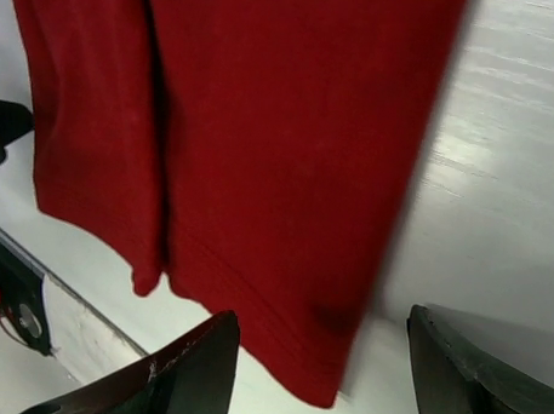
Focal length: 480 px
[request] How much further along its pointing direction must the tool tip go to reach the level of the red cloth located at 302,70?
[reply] 5.1 centimeters.
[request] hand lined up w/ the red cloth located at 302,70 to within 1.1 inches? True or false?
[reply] False.
